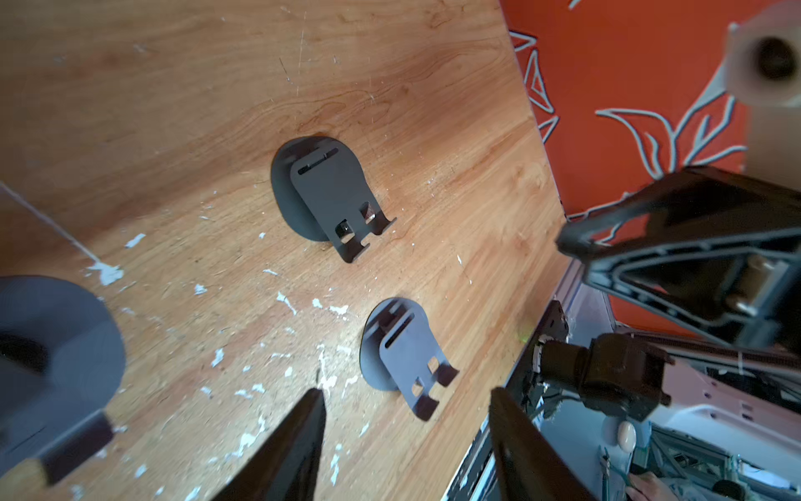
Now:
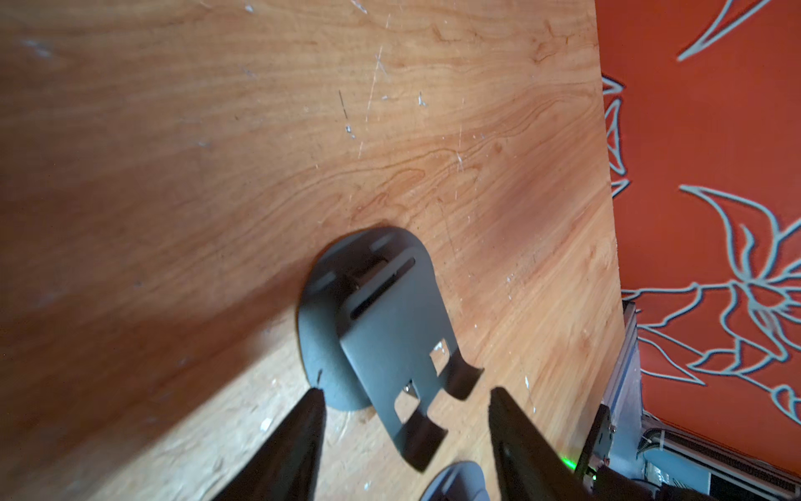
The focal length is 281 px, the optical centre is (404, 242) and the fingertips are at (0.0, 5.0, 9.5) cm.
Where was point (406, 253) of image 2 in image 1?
[330, 145]
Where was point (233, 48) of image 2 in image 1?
[217, 40]
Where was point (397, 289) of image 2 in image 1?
[327, 164]
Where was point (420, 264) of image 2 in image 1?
[342, 153]
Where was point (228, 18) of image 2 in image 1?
[214, 26]
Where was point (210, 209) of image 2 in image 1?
[217, 120]
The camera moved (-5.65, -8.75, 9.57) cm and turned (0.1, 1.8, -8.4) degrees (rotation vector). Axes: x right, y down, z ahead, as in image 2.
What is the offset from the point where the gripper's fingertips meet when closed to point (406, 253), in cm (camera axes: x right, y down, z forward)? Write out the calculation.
Match in image 1: (330, 145)
Lens distortion: small, but non-square pixels can throw off triangulation
Depth ≈ 13.4 cm
Right of the camera = (x - centre x) * depth / focal length = (406 - 404) * 13.4 / 281 = 0.1 cm
Down from the camera = (y - centre y) * depth / focal length = (253 - 242) * 13.4 / 281 = 0.5 cm
Offset = (right, down, depth) - fingertips = (0.1, 0.5, 13.4) - (0.0, 5.0, 9.5) = (0.1, -4.5, 3.9) cm
Between the fingers? no
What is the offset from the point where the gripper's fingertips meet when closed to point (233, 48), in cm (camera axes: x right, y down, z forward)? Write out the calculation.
Match in image 1: (217, 40)
Lens distortion: small, but non-square pixels can throw off triangulation
Depth ≈ 9.9 cm
Right of the camera ≈ -6.1 cm
Down from the camera ≈ -6.4 cm
Offset = (right, down, depth) - fingertips = (-6.1, -6.4, 9.9) - (0.0, 5.0, 9.5) = (-6.1, -11.4, 0.4) cm
Between the fingers? no
